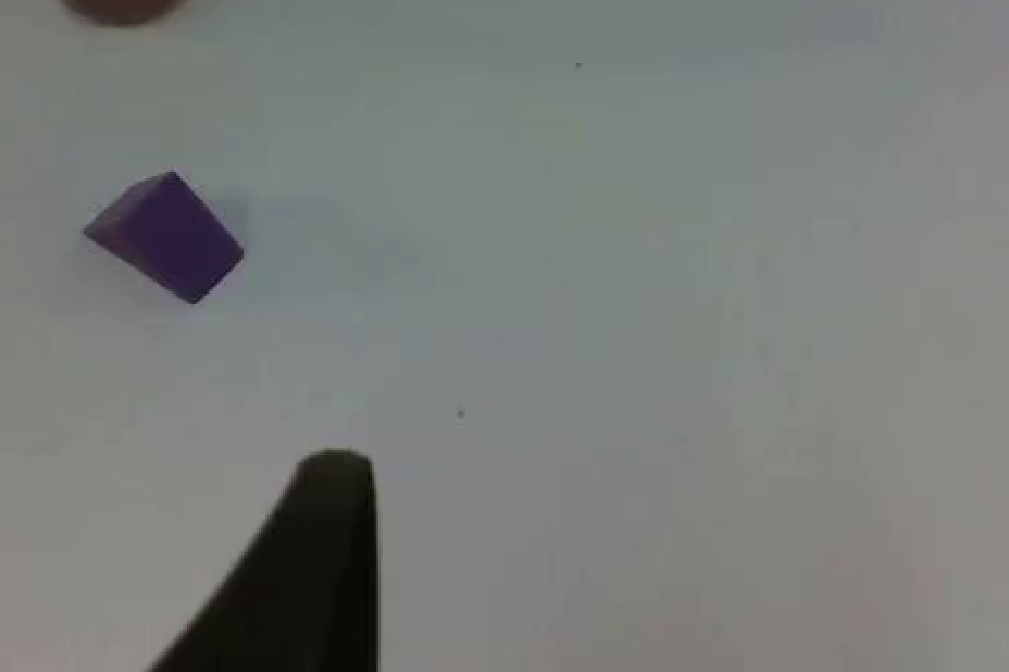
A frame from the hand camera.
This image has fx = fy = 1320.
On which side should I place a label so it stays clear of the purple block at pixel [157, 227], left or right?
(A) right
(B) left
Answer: (A)
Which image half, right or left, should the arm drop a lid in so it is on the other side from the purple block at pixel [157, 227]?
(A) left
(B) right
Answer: (B)
